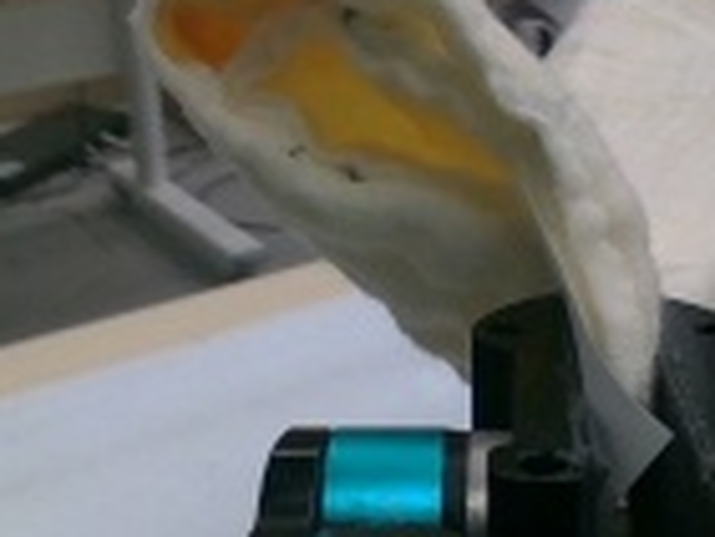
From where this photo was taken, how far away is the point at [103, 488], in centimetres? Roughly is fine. About 42 centimetres.
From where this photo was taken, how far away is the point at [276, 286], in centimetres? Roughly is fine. About 59 centimetres.
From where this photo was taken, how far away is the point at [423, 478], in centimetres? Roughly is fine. About 8 centimetres.
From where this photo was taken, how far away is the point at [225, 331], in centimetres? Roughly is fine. About 53 centimetres.
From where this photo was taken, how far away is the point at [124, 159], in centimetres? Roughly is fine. About 231 centimetres.
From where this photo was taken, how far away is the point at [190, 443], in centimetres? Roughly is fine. About 45 centimetres.
